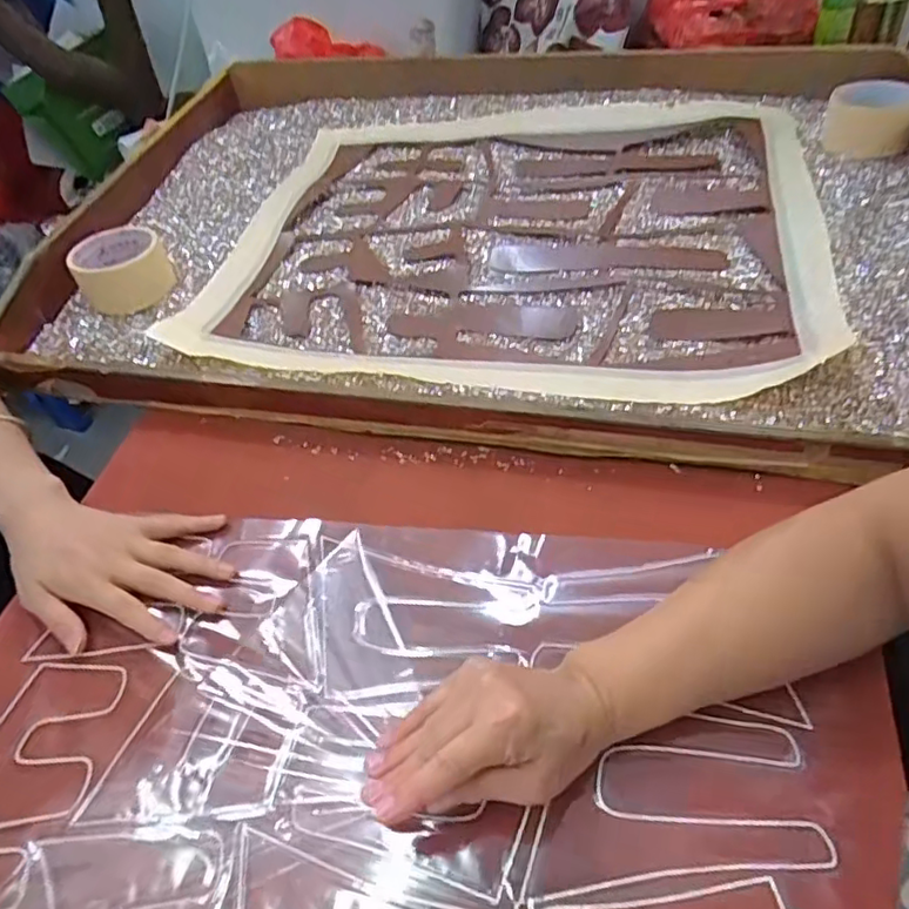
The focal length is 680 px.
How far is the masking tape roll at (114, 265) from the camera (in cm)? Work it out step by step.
Edges: (79, 290), (167, 250)
True size ~ 10.2 cm
Apparent size = sqrt((167 - 79)**2 + (290 - 250)**2) = 97 px
Distance = focal length * true size / apparent size = 680 * 10.2 / 97 = 71.5 cm
